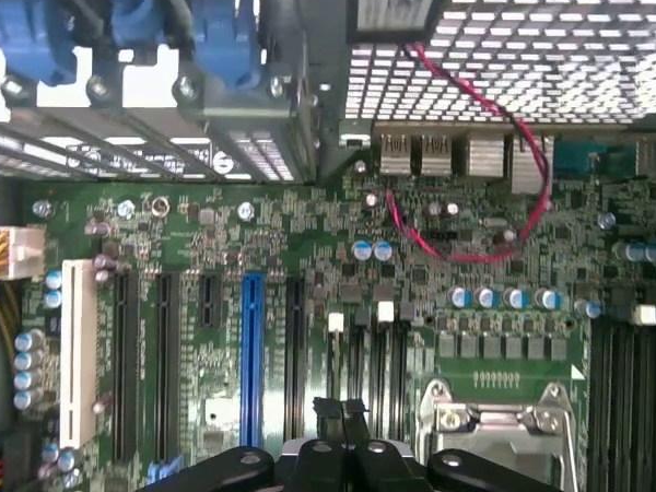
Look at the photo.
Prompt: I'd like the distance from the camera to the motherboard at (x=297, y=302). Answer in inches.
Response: 7.7 inches, roughly.

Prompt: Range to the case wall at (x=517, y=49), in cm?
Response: It's roughly 10.8 centimetres from the lens.

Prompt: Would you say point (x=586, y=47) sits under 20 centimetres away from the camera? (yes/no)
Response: yes

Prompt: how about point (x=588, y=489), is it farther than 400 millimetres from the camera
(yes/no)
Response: no

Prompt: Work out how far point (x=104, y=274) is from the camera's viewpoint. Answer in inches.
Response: I'd estimate 7.6 inches.

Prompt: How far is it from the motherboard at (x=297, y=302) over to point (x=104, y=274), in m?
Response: Somewhere around 0.090 metres.

